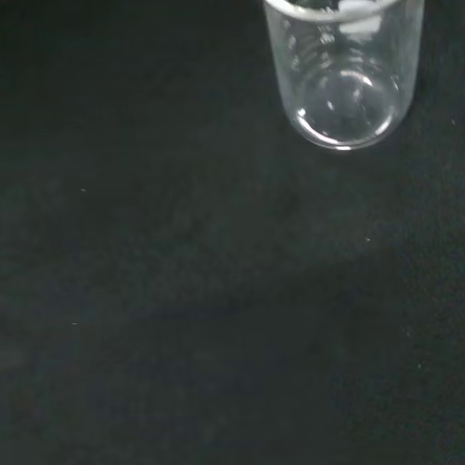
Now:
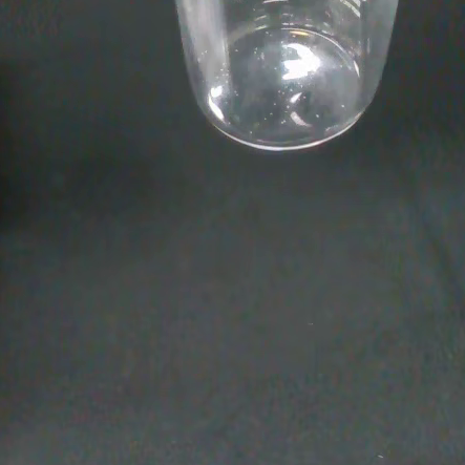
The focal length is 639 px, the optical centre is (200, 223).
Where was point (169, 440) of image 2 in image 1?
[134, 252]
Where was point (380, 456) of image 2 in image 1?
[370, 239]
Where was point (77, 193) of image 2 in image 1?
[15, 4]
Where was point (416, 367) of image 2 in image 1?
[411, 139]
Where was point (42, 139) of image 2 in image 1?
out of view
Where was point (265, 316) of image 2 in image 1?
[234, 108]
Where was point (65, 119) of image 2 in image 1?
out of view
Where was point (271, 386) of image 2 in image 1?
[244, 182]
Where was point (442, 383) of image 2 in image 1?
[443, 152]
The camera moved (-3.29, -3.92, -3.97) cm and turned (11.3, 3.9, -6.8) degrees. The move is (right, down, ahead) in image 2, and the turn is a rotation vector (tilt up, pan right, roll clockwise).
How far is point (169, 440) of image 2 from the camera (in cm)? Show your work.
Same point in image 1: (134, 252)
Lens distortion: small
Without the rotation = (134, 252) rotated by (-11.3, -3.9, 6.8) degrees = (76, 371)
Shift in x = 76 − 169 = -93 px
Pixels from centre = 76 − 200 = -124 px
Depth = (focal length × move right − pixels from centre × move ahead) ÷ shift = (639 × (-3.29) − (-124) × (-3.97)) ÷ (-93) = (-2102.31 − 492.28) ÷ (-93) = -2594.59 ÷ (-93) = 27.9 cm
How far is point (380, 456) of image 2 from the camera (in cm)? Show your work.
Same point in image 1: (370, 239)
Lens distortion: small
Without the rotation = (370, 239) rotated by (-11.3, -3.9, 6.8) degrees = (318, 384)
Shift in y = 384 − 456 = -72 px
Pixels from centre = 384 − 223 = 161 px
Depth = (focal length × move down − pixels from centre × move ahead) ÷ shift = (639 × (-3.92) − 161 × (-3.97)) ÷ (-72) = (-2504.88 − (-639.17)) ÷ (-72) = -1865.71 ÷ (-72) = 25.9 cm
